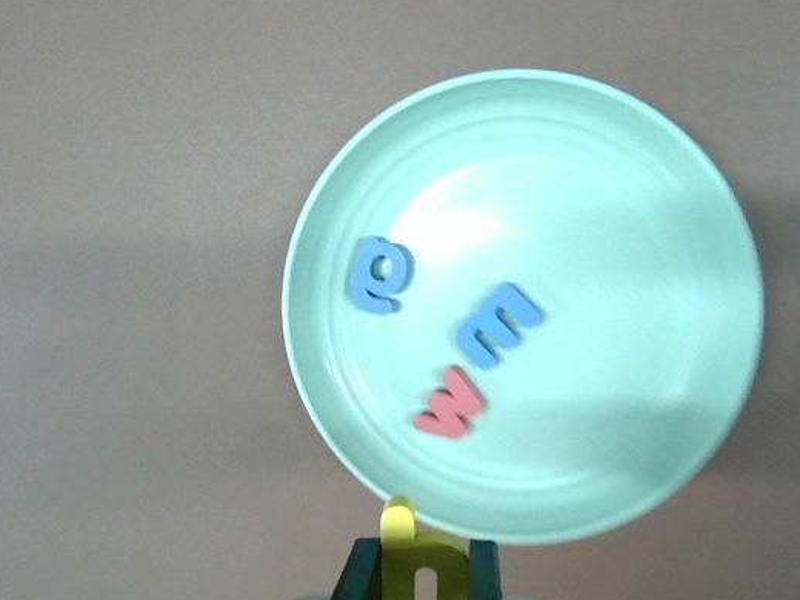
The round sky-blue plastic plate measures 198 millimeters across.
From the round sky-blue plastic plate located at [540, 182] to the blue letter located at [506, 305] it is 54 millimeters.
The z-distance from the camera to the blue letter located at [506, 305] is 266 millimeters.
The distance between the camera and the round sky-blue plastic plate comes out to 253 millimeters.
